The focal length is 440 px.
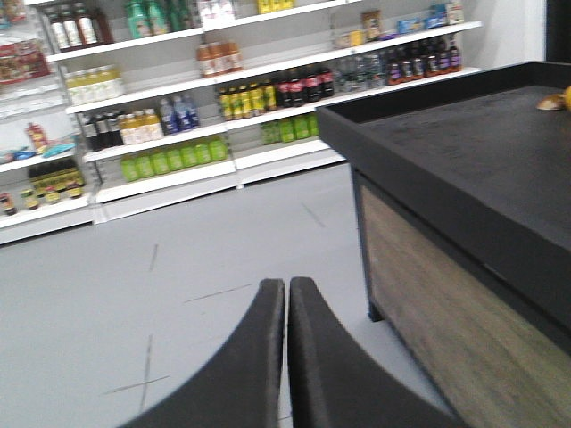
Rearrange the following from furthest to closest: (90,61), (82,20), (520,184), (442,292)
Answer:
(90,61), (82,20), (442,292), (520,184)

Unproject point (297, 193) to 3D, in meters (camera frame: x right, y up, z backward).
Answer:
(0.085, 0.044, -2.700)

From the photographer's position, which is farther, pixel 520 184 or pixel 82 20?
pixel 82 20

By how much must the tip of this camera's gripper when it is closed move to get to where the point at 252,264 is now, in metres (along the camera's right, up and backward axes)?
(-0.141, -0.260, -1.900)

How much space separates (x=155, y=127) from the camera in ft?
9.104

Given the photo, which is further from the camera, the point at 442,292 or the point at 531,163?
the point at 442,292

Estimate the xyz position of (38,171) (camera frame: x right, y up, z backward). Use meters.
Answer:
(-1.602, 0.194, -2.922)

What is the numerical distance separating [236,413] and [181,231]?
8.206 ft

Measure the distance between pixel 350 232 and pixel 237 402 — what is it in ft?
6.908

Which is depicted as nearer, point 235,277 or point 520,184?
point 520,184

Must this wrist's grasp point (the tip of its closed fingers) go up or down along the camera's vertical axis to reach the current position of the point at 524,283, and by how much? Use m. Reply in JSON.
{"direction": "down", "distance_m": 0.072}

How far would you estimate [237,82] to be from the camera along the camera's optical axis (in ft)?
9.887

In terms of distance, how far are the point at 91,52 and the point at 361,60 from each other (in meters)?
1.729

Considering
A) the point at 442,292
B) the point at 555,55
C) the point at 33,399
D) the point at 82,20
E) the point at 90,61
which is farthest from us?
the point at 90,61

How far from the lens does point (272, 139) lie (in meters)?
3.202

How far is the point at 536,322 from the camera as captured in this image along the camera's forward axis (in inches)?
25.66

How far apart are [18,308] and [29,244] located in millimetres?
767

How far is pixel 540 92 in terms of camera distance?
1298mm

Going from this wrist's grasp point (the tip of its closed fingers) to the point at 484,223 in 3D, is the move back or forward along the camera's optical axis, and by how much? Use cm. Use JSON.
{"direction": "forward", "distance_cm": 49.4}

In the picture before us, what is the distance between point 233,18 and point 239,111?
1.844 feet

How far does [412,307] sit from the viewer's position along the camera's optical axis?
114.8 cm

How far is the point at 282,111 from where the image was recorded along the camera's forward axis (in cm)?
294.2

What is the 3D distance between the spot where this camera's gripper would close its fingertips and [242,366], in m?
0.046

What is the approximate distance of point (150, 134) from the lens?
2782 mm

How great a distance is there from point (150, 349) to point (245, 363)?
5.476ft

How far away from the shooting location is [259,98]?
2.902 m

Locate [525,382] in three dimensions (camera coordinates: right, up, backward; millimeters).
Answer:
(392, -293, -721)
